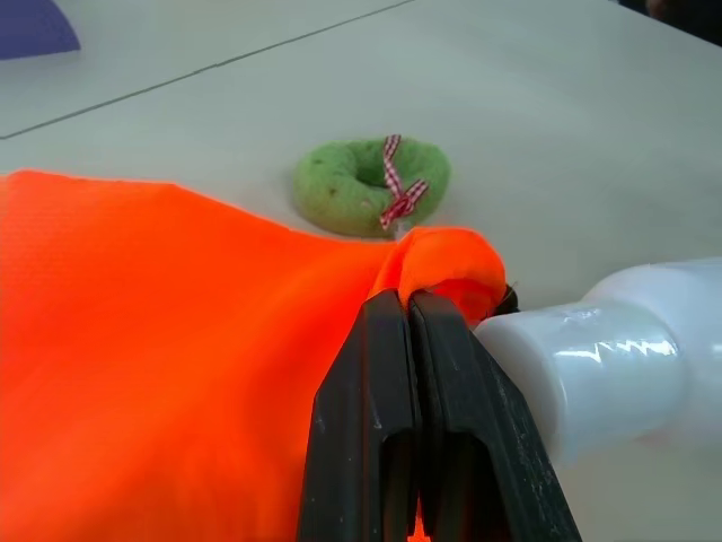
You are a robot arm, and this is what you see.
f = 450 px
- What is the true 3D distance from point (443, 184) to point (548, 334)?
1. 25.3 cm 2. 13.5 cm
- 2.
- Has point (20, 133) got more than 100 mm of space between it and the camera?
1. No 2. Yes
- 2.
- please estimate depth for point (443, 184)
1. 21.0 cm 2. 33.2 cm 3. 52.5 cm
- 1.
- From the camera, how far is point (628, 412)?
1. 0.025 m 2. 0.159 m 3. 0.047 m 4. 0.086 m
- 4.
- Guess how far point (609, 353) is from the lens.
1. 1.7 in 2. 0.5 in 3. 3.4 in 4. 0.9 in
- 3.
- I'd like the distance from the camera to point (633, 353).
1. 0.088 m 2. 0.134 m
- 1.
